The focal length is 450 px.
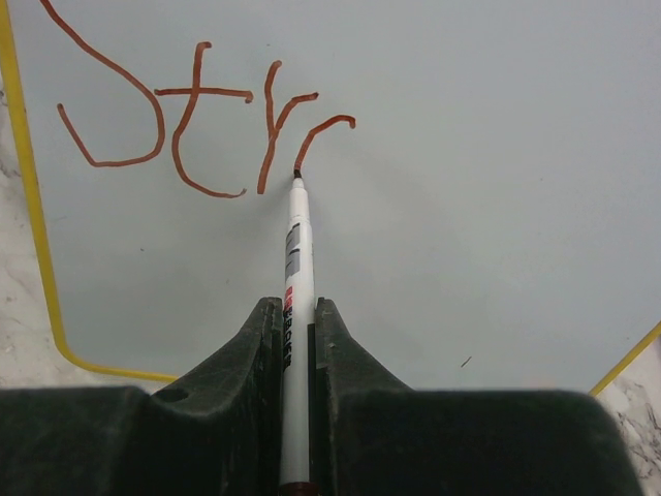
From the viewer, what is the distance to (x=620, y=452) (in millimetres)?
31

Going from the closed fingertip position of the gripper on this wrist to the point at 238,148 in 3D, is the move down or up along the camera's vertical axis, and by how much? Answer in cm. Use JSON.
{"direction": "up", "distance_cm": 6.2}

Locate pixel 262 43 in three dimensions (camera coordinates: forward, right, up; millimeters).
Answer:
(163, -25, 75)

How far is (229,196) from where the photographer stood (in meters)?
0.203

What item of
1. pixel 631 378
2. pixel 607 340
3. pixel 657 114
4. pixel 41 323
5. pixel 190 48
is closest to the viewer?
pixel 190 48

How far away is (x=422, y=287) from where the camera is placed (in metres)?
0.241

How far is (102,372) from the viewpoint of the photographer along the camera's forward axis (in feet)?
0.901

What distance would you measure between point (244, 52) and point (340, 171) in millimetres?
62

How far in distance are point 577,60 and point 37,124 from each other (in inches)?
8.42

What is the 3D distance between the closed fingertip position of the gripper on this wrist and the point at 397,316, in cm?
11.8

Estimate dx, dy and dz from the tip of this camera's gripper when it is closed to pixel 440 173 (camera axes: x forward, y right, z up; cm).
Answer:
(5.0, 5.8, 5.3)

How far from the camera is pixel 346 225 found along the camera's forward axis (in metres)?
0.215

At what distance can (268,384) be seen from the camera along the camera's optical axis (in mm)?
95

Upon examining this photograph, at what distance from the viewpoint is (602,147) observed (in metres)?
0.193

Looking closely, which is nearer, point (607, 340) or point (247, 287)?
point (247, 287)

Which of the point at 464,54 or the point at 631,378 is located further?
the point at 631,378

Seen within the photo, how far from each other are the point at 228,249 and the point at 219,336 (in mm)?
65

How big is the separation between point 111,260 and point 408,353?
0.178 metres

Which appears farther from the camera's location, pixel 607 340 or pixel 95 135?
pixel 607 340

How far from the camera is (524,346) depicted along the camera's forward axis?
0.275 m

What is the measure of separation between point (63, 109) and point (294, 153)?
0.308 ft

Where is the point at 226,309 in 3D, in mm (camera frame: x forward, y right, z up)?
(247, -58, -34)

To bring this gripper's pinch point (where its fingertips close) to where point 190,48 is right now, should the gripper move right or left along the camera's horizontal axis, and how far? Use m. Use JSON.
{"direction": "left", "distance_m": 0.042}

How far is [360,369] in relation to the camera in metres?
0.086

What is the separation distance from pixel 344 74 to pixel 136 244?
0.128 meters

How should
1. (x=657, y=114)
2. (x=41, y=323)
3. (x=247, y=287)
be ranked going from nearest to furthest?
(x=657, y=114)
(x=247, y=287)
(x=41, y=323)

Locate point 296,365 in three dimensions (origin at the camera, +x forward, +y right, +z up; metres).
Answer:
(0.118, -0.009, -0.031)
